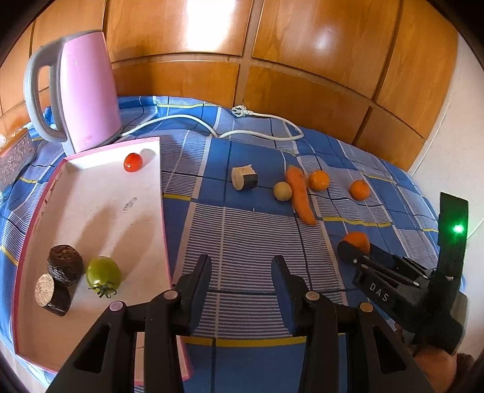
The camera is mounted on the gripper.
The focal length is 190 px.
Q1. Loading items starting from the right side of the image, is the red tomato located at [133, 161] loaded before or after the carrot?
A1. After

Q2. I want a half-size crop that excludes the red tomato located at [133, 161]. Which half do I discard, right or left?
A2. Left

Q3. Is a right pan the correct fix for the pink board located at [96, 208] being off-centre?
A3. No

